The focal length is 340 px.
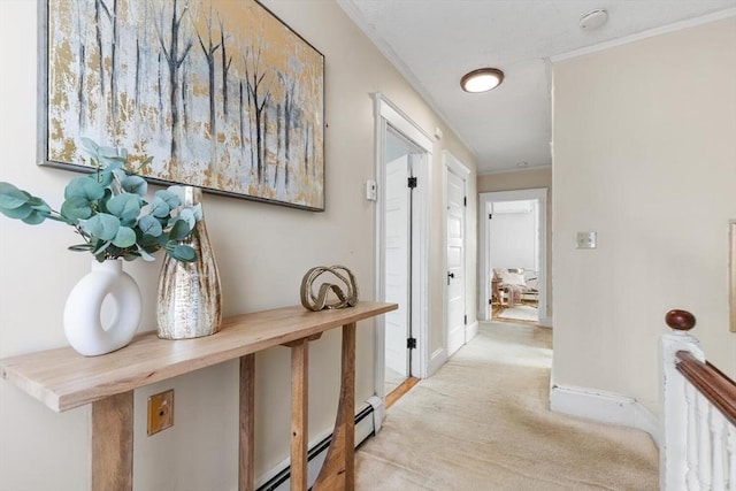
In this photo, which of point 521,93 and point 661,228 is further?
point 521,93

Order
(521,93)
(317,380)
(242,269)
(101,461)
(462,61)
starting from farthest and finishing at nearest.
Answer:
1. (521,93)
2. (462,61)
3. (317,380)
4. (242,269)
5. (101,461)

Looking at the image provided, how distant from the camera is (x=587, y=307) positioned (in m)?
2.27

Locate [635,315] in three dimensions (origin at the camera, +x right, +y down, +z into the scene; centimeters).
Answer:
(168, 44, 213)

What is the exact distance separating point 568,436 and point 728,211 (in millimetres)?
1579

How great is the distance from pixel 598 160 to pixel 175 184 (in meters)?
2.48

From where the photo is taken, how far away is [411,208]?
301cm

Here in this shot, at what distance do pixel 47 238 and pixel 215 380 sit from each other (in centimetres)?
64

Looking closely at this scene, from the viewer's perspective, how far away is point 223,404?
1187 mm

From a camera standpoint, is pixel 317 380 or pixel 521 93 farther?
pixel 521 93

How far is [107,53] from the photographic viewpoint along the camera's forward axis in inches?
34.0

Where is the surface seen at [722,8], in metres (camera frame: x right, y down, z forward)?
(2.00, -1.34, 1.91)

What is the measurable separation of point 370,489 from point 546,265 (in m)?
4.50

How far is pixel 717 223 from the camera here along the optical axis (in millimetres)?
1942

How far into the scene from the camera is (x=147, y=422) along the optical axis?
3.18 ft

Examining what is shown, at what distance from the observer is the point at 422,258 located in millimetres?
2920

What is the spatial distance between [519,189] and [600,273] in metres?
3.30

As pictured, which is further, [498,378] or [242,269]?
[498,378]

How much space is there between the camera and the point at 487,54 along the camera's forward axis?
7.57 ft

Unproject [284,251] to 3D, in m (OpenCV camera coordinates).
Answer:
(-0.36, 0.02, 1.44)

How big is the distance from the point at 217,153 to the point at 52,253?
524 mm

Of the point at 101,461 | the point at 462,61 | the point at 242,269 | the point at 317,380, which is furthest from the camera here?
the point at 462,61

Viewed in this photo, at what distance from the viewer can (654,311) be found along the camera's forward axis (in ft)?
6.81
